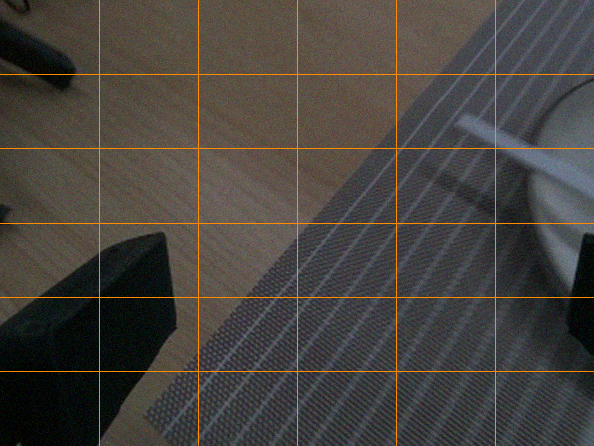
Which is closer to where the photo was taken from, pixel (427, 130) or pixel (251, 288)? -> pixel (251, 288)
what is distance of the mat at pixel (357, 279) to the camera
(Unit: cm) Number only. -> 19.5
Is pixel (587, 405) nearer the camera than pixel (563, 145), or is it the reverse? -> pixel (587, 405)
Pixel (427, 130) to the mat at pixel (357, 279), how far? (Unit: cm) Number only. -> 10.2
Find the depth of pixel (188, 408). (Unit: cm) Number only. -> 17.5
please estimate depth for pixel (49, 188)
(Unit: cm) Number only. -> 23.2
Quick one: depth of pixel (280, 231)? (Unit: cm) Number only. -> 21.0
